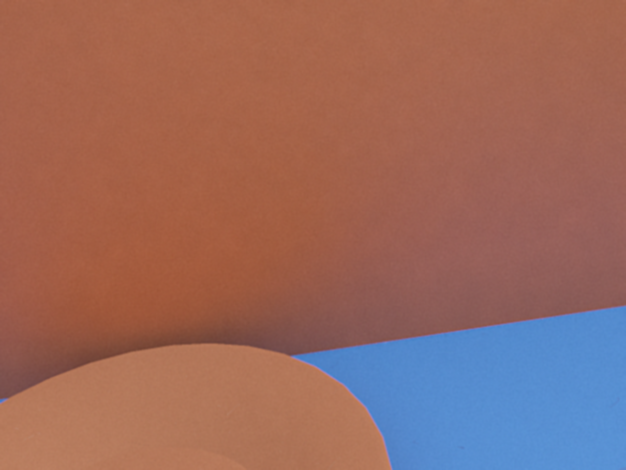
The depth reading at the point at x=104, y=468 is 407 millimetres.
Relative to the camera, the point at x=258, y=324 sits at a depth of 437 millimetres.
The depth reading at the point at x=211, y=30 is 374 millimetres.
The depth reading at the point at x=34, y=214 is 417 millimetres.
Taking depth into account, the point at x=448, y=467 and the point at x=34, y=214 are 172 millimetres apart.
